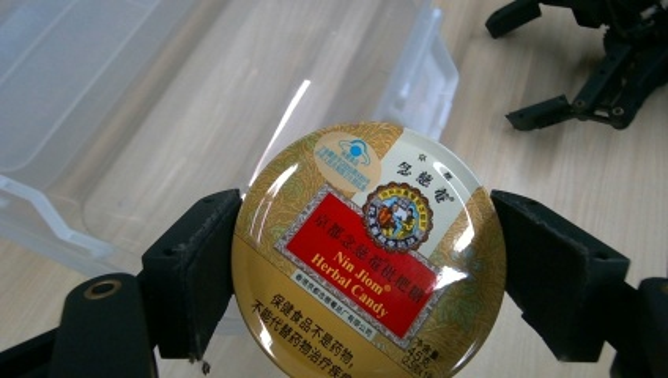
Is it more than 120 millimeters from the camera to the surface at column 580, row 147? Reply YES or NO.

YES

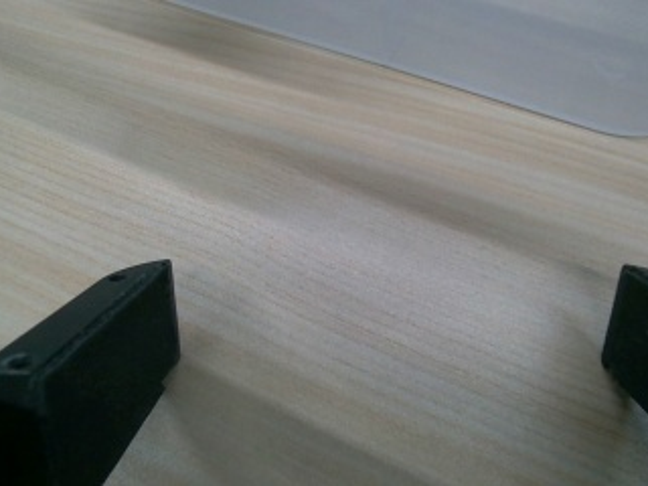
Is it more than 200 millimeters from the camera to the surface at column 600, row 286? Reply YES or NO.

NO

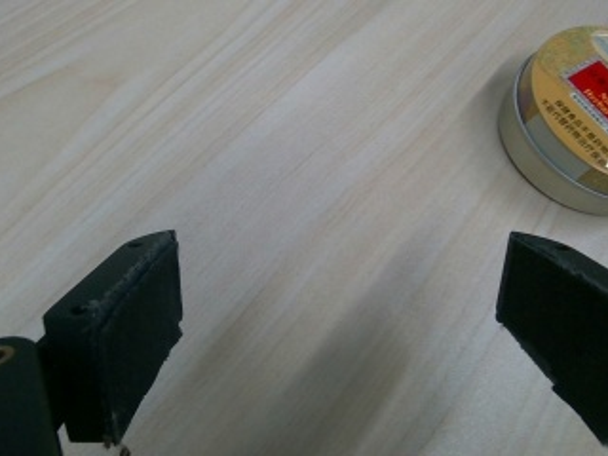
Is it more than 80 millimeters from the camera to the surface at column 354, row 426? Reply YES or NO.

YES

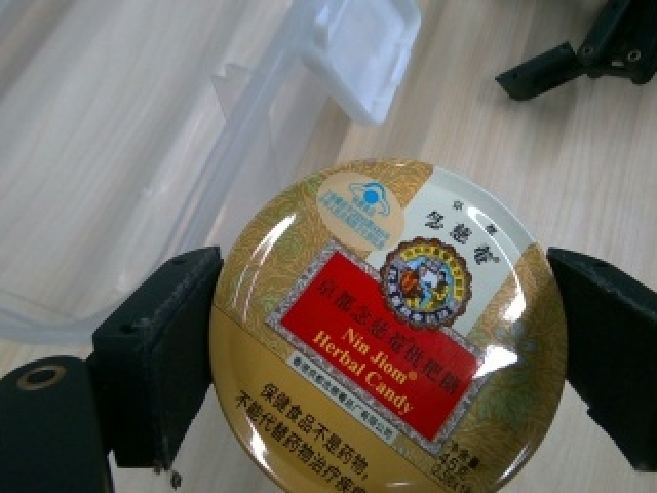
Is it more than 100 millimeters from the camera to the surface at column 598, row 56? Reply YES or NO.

YES

